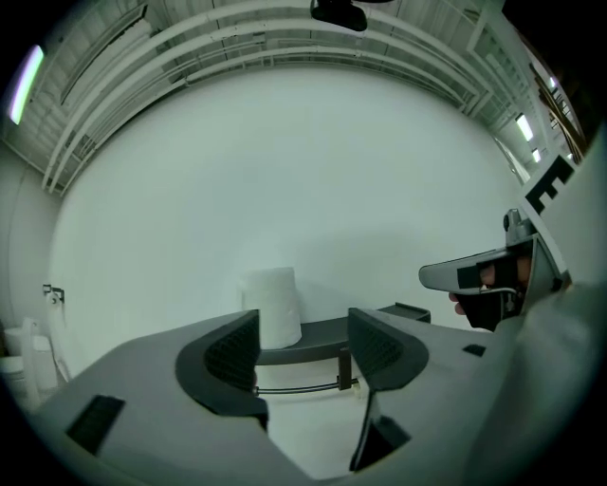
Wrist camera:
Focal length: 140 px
* **estimated depth of the spot at pixel (x=249, y=134):** 377 mm
* **nearer item, the spot at pixel (x=377, y=288) vs the roll:** the roll
* **the spot at pixel (x=412, y=251) camera depth:** 280 mm
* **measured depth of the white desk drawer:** no white desk drawer in this image
